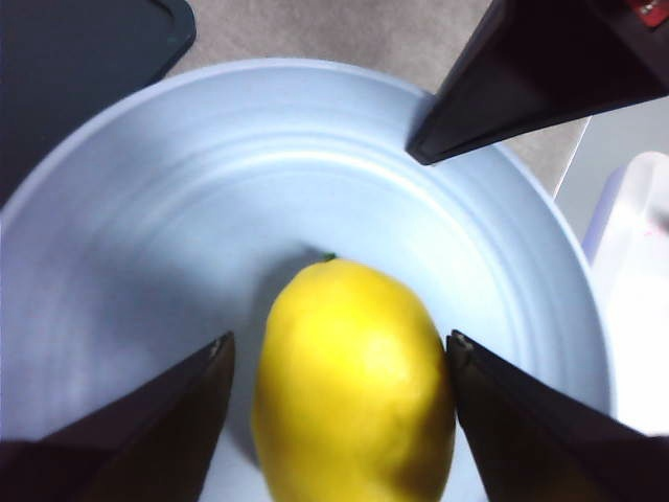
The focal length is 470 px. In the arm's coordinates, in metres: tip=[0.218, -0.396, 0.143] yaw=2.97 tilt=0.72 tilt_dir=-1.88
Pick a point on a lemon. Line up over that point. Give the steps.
Lemon: at (353, 420)
Spot straight below the gripper: (342, 347)
Offset right in the picture ≈ 0.001 m
Offset up in the picture ≈ -0.020 m
Picture right, in the arm's axes = (cos(yaw), sin(yaw)) = (cos(2.97), sin(2.97)) = (-0.985, 0.171)
Picture up, in the arm's axes = (-sin(yaw), cos(yaw)) = (-0.171, -0.985)
Move = offset right × picture right + offset up × picture up = 0.001 × (-0.985, 0.171) + (-0.020) × (-0.171, -0.985) = (0.002, 0.020) m
Goal = tip + move = (0.218, -0.396) + (0.002, 0.020) = (0.220, -0.376) m
Length of the move = √(0.002² + 0.020²) = 0.02010 m
Lined up to begin with (within 0.02 m)? 0.02010 ≥ 0.02, so no
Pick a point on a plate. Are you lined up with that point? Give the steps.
Plate: at (154, 237)
Spot straight below the gripper: (342, 347)
Offset right in the picture ≈ -0.070 m
Offset up in the picture ≈ 0.050 m
Picture right, in the arm's axes = (cos(yaw), sin(yaw)) = (cos(2.97), sin(2.97)) = (-0.985, 0.171)
Picture up, in the arm's axes = (-sin(yaw), cos(yaw)) = (-0.171, -0.985)
Move = offset right × picture right + offset up × picture up = -0.070 × (-0.985, 0.171) + 0.050 × (-0.171, -0.985) = (0.060, -0.061) m
Goal = tip + move = (0.218, -0.396) + (0.060, -0.061) = (0.278, -0.457) m
Length of the move = √(0.060² + (-0.061)²) = 0.086 m
Lined up (within 0.02 m)? 0.086 ≥ 0.02, so no
